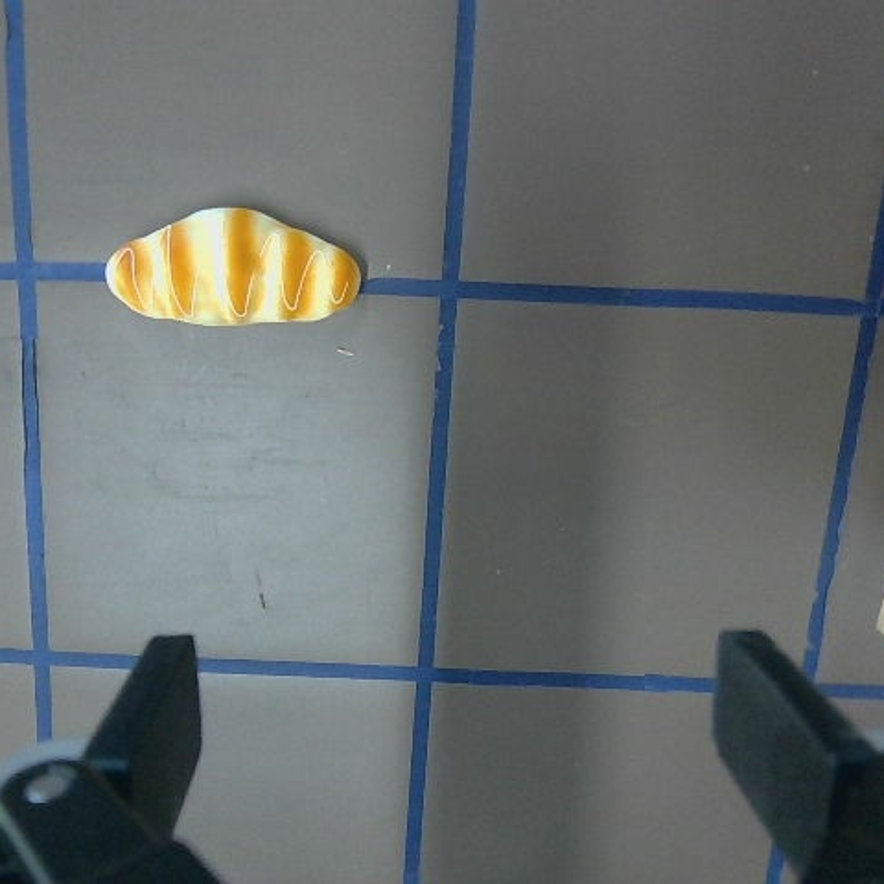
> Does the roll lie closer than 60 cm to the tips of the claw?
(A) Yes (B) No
(A)
